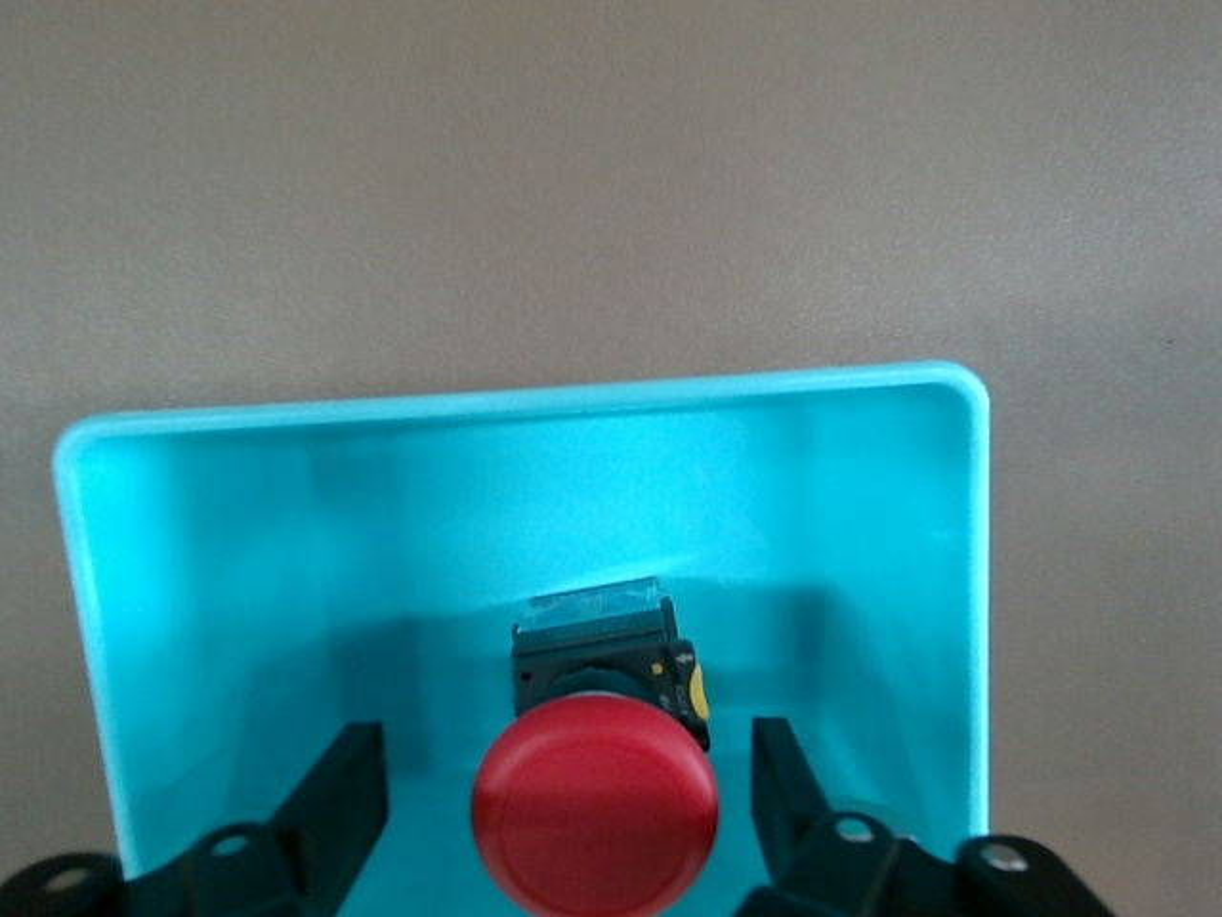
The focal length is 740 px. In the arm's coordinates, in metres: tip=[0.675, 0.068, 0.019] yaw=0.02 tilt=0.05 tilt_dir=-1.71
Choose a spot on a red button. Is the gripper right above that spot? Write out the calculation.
Red button: pixel (594, 803)
Where the gripper would land: (570, 746)
Gap right in the picture ≈ 0.007 m
Gap up in the picture ≈ 0.017 m (as if seen from straight overhead; perspective puts the point's pixel below the landing spot)
Picture right, in the arm's axes = (cos(yaw), sin(yaw)) = (cos(0.02), sin(0.02)) = (1.000, 0.020)
Picture up, in the arm's axes = (-sin(yaw), cos(yaw)) = (-0.020, 1.000)
Move = gap right * picture right + gap up * picture up = 0.007 * (1.000, 0.020) + 0.017 * (-0.020, 1.000) = (0.007, 0.017) m
Goal = tip + move = (0.675, 0.068) + (0.007, 0.017) = (0.682, 0.085) m
Distance to move = sqrt(0.007^2 + 0.017^2) = 0.018 m
Lined up (within 0.02 m)? 0.018 < 0.02, so yes
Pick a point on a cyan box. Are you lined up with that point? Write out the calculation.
Cyan box: pixel (228, 556)
Where the gripper would land: (570, 746)
Gap right in the picture ≈ -0.067 m
Gap up in the picture ≈ 0.048 m
Picture right, in the arm's axes = (cos(yaw), sin(yaw)) = (cos(0.02), sin(0.02)) = (1.000, 0.020)
Picture up, in the arm's axes = (-sin(yaw), cos(yaw)) = (-0.020, 1.000)
Move = gap right * picture right + gap up * picture up = -0.067 * (1.000, 0.020) + 0.048 * (-0.020, 1.000) = (-0.068, 0.047) m
Goal = tip + move = (0.675, 0.068) + (-0.068, 0.047) = (0.607, 0.115) m
Distance to move = sqrt((-0.068)^2 + 0.047^2) = 0.083 m
Lined up (within 0.02 m)? 0.083 >= 0.02, so no
